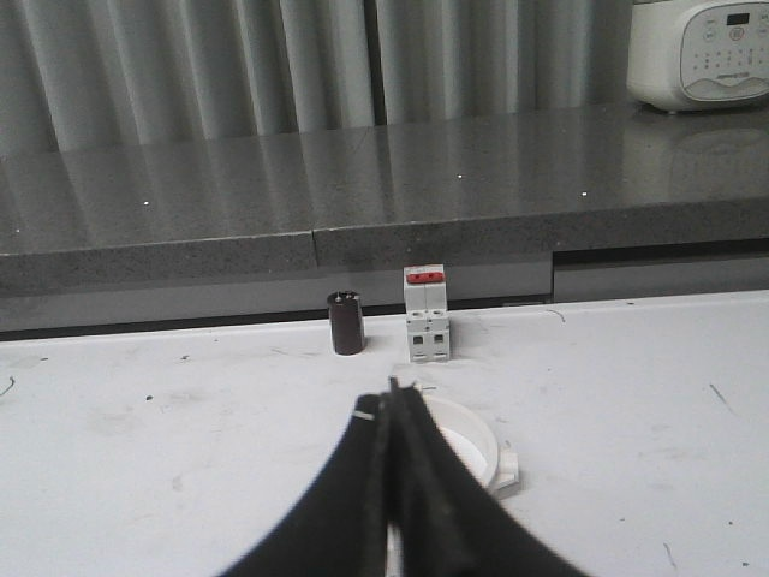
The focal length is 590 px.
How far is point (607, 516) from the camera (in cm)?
34.0
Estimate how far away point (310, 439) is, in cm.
43.1
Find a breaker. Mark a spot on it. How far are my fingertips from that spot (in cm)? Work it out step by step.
Where the fingertips would meet: pixel (396, 437), depth ≈ 11.7 cm
Breaker: pixel (427, 313), depth ≈ 50.0 cm
Ahead = object depth - fingertip depth = 50.0 - 11.7 = 38.3 cm
Right of the fingertips ≈ 3.6 cm
Down from the fingertips ≈ 0.1 cm
Total distance = √(ahead² + right² + down²) = √(38.3² + 3.6² + 0.1²) = 38.5 cm
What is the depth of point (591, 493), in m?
0.36
